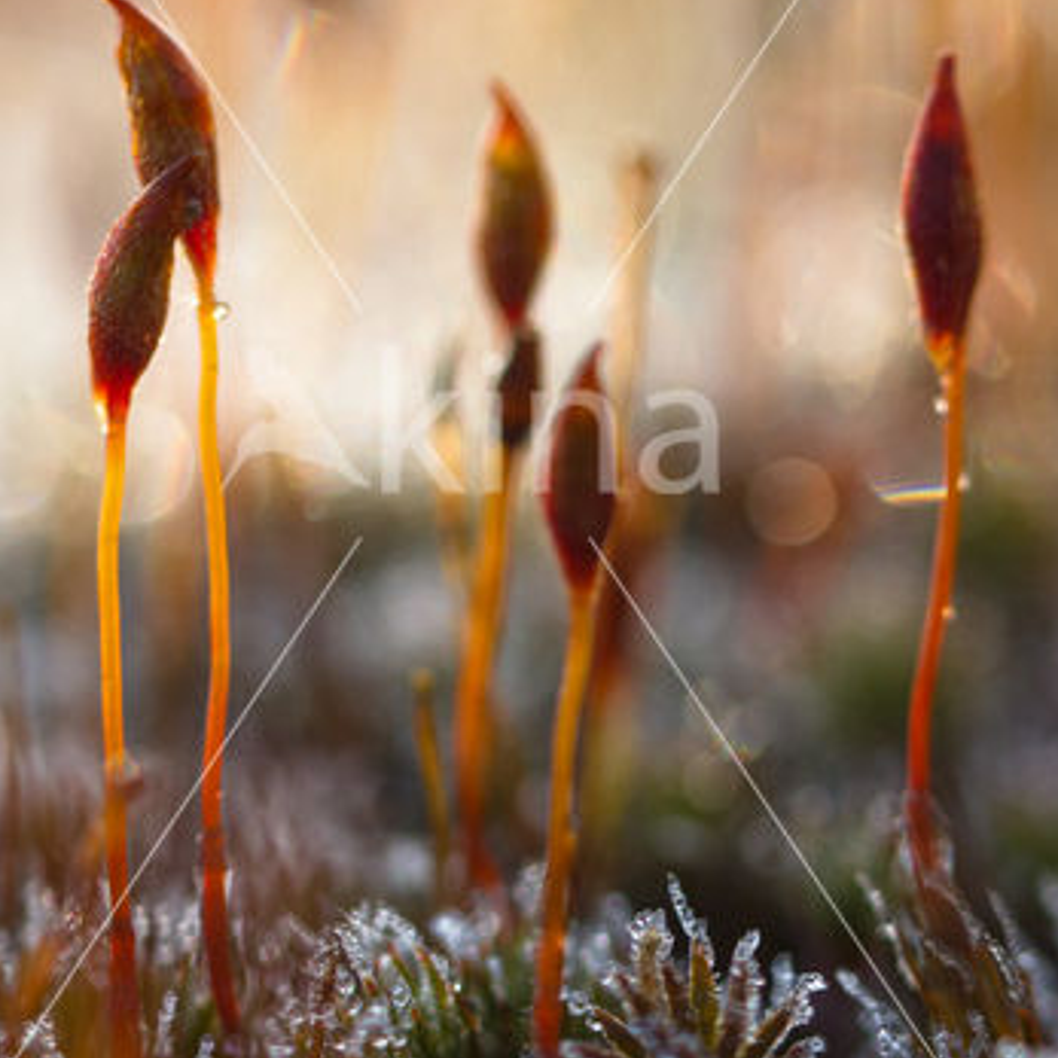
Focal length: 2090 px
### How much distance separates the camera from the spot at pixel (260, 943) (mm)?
About 62 mm.

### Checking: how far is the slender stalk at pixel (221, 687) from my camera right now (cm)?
Its depth is about 5.8 cm.

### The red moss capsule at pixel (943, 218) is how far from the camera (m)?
The depth is 0.059 m.

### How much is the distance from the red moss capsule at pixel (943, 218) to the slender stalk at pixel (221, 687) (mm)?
Approximately 24 mm.

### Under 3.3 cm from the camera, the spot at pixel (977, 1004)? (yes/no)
No

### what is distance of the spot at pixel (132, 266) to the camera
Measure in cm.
Its depth is about 5.4 cm.

